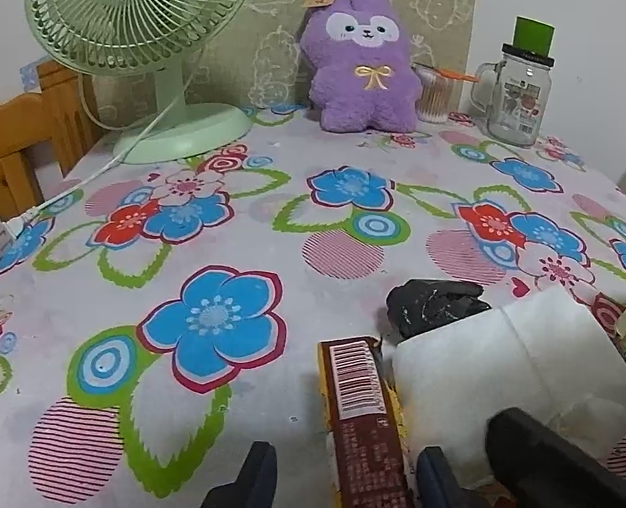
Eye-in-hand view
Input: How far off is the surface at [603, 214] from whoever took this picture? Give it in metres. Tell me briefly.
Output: The surface at [603, 214] sits 0.350m from the camera.
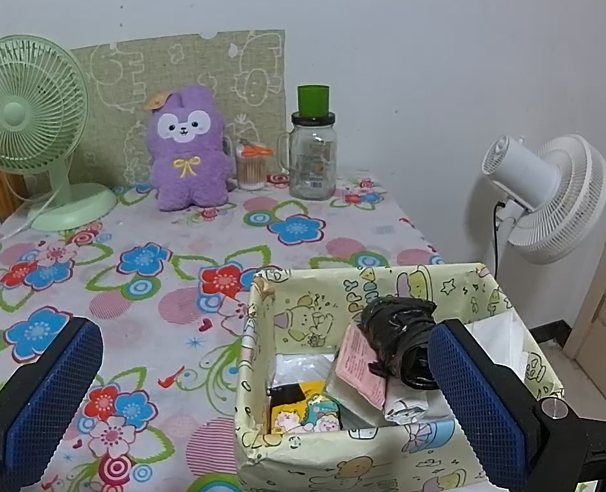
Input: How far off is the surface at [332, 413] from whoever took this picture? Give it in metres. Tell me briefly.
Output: The surface at [332, 413] sits 0.257m from the camera.
